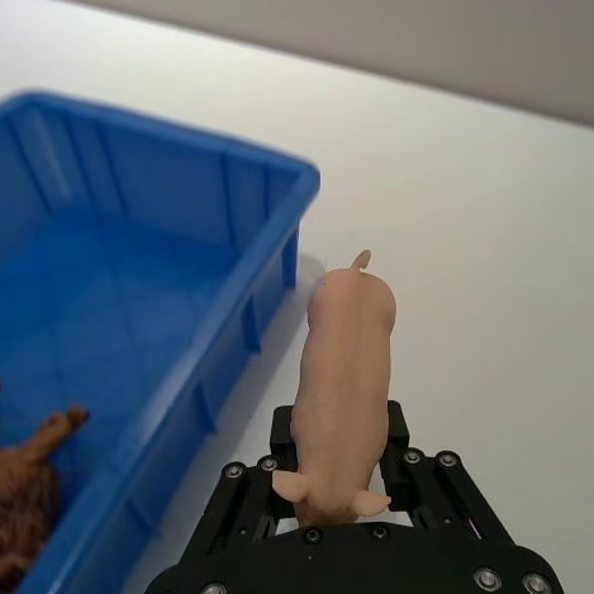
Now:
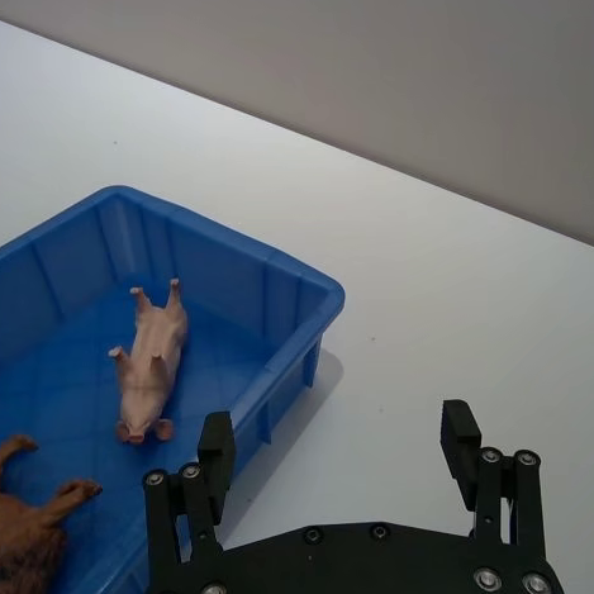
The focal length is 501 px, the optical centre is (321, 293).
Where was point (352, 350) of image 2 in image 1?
[336, 247]
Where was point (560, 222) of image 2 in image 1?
[524, 99]
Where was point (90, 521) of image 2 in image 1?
[81, 460]
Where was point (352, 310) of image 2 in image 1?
[328, 209]
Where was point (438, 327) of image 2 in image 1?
[421, 214]
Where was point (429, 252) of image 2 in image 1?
[398, 144]
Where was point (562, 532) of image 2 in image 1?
[583, 389]
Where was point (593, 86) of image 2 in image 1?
out of view
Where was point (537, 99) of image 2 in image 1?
out of view
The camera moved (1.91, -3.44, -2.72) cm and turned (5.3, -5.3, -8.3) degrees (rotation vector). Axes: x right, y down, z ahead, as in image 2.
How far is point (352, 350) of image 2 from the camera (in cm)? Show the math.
In image 1: (336, 247)
Lens distortion: small
With the camera's turn undone = (336, 247) rotated by (-5.3, 5.3, 8.3) degrees = (386, 299)
Disparity in y = 299 - 350 = -51 px
Pixels from centre = 299 - 293 = 6 px
Depth = (focal length * move down - pixels from centre * move ahead) / disparity = (501 * (-3.44) - 6 * (-2.72)) / (-51) = (-1723.44 - (-16.32)) / (-51) = -1707.12 / (-51) = 33.5 cm
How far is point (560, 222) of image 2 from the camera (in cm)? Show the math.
In image 1: (524, 99)
Lens distortion: small
With the camera's turn undone = (524, 99) rotated by (-5.3, 5.3, 8.3) degrees = (597, 178)
Disparity in y = 178 - 222 = -44 px
Pixels from centre = 178 - 293 = -115 px
Depth = (focal length * move down - pixels from centre * move ahead) / disparity = (501 * (-3.44) - (-115) * (-2.72)) / (-44) = (-1723.44 - 312.8) / (-44) = -2036.24 / (-44) = 46.3 cm
